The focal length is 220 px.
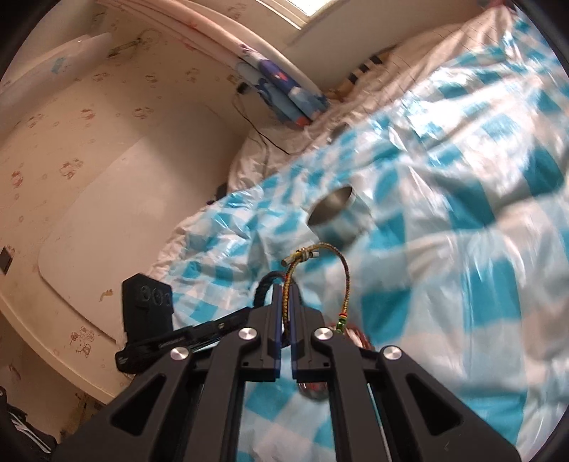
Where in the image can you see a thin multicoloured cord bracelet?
(347, 281)

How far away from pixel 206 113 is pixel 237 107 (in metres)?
0.223

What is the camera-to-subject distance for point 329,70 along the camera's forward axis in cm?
82.0

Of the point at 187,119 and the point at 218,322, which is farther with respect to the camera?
the point at 187,119

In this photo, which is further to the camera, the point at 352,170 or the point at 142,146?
the point at 142,146

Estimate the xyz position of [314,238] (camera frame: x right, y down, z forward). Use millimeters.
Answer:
(53, 0, 398)

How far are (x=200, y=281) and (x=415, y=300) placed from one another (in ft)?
1.693

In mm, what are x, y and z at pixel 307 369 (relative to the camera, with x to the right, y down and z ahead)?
(7, 45, 66)

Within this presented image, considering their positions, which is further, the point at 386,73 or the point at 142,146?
the point at 142,146

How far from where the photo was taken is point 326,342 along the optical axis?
7.3 centimetres

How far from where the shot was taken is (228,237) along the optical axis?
0.643 metres

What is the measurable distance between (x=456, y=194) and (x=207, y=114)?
1422mm

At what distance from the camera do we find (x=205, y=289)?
52.3 centimetres

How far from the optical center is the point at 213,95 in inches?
43.84

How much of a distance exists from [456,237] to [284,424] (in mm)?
255

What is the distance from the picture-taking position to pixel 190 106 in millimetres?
1111

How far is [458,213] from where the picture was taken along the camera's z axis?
0.185 m

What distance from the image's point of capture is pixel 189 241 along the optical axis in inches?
25.52
